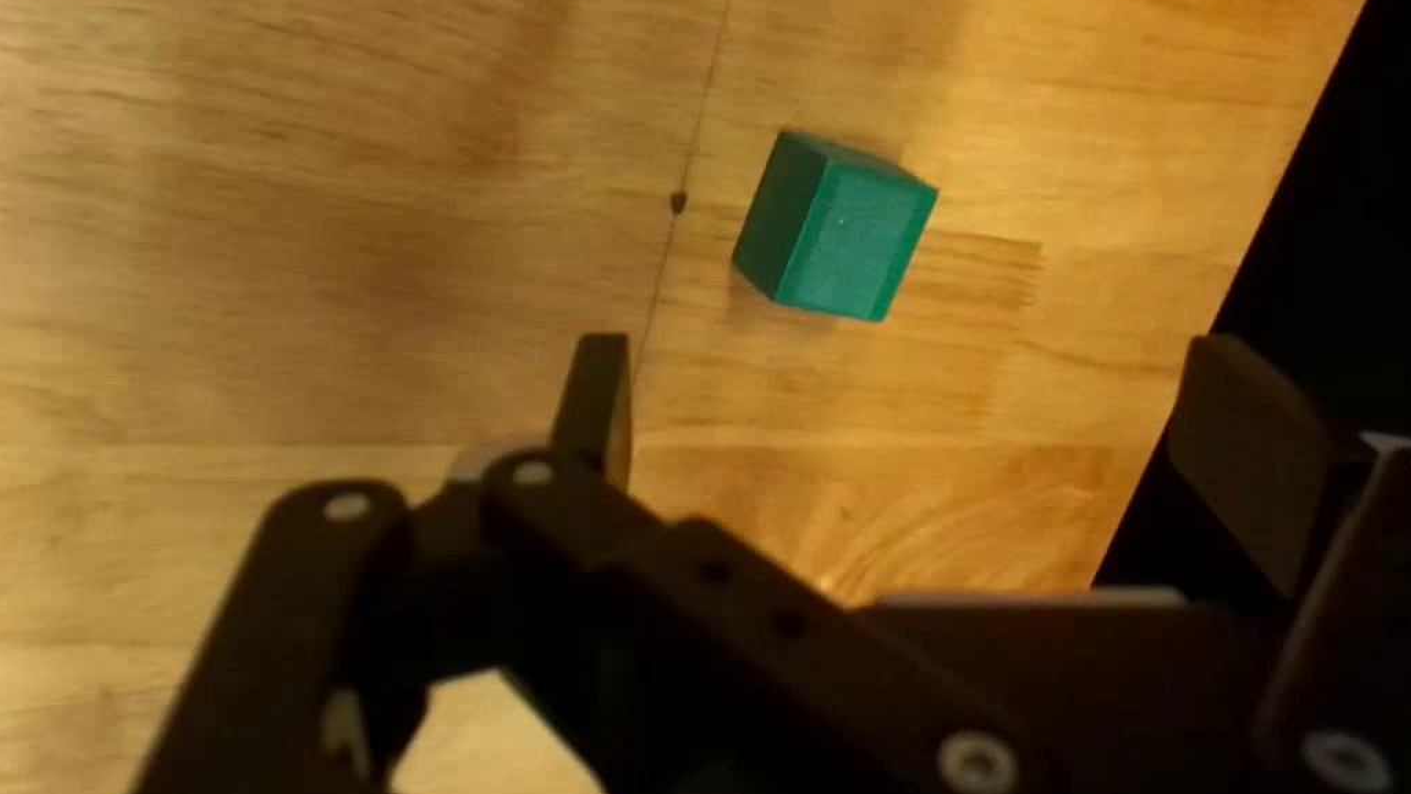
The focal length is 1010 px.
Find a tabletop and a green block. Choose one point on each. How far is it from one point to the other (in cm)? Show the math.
Tabletop: at (323, 101), depth ≈ 25.6 cm
Green block: at (839, 224), depth ≈ 30.0 cm
Gap across the image ≈ 13.8 cm
Depth gap = 30.0 − 25.6 = 4.4 cm
Total distance = √(gap across the image² + depth gap²) = √(13.8² + 4.4²) = 14.5 cm
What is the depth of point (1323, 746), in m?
0.069
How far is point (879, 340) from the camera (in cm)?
36.4
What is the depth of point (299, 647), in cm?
8.6
